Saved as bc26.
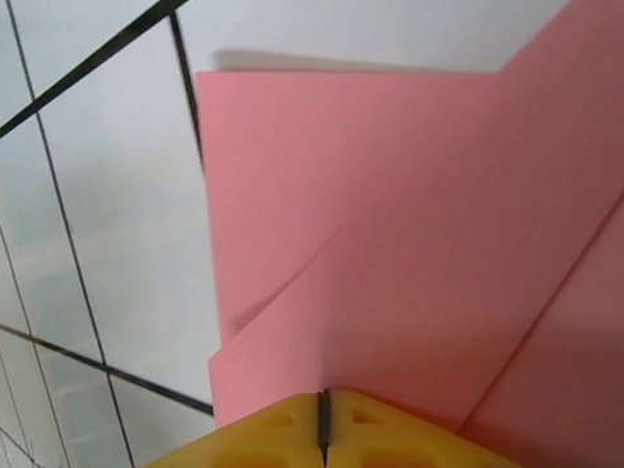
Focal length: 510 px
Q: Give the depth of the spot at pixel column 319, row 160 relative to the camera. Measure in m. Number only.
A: 0.085
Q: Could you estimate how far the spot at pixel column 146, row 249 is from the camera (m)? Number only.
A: 0.144
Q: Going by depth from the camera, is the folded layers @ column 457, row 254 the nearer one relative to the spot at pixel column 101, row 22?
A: yep
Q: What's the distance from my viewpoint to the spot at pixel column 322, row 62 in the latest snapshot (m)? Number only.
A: 0.083
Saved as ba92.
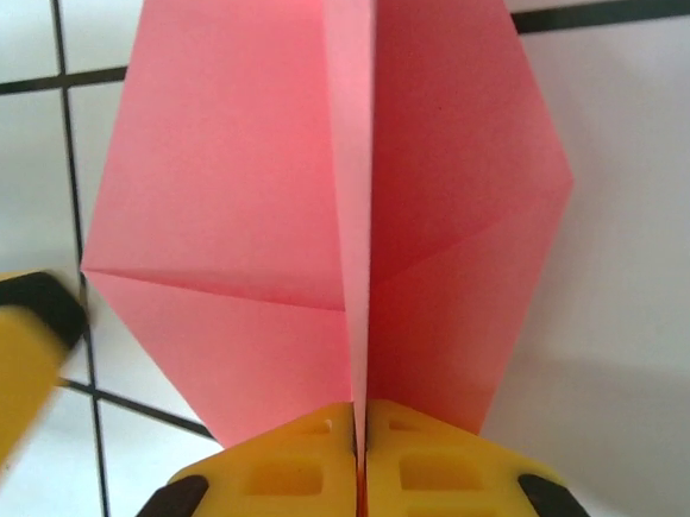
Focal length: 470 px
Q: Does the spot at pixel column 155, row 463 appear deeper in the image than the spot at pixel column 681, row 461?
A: yep
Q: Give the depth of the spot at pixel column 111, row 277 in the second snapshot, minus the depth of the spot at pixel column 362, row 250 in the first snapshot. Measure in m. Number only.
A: 0.023
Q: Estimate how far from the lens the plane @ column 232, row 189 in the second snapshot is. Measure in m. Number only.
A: 0.094
